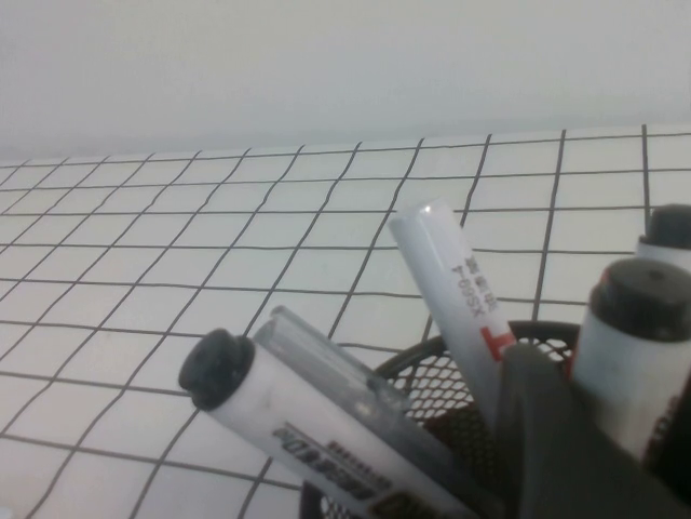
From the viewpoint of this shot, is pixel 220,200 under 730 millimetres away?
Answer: Yep
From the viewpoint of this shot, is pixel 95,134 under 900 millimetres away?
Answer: Yep
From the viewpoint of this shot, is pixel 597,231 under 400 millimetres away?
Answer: Yep
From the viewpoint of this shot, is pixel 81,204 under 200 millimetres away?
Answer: Nope
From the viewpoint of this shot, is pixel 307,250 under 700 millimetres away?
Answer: Yep
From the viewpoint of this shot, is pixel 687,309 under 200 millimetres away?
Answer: Yep
